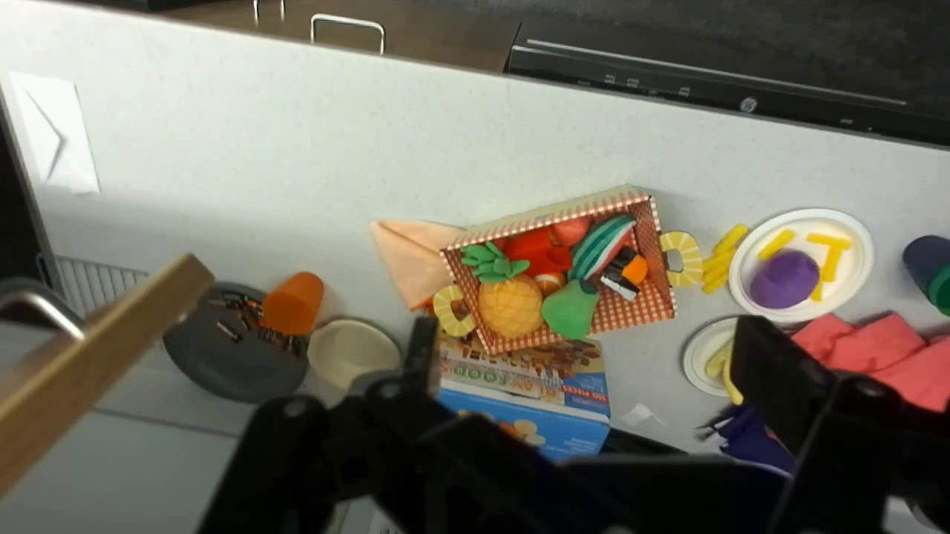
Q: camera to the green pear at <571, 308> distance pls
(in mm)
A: 705mm, roughly.
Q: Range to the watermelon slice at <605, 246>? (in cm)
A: Approximately 70.9cm.
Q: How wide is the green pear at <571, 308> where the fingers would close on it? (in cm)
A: 6.7cm
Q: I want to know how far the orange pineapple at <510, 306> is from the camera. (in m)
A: 0.712m from the camera.
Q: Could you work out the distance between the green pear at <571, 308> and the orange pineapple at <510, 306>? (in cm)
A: roughly 7.9cm
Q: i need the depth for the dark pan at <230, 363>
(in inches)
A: Depth: 37.6in.
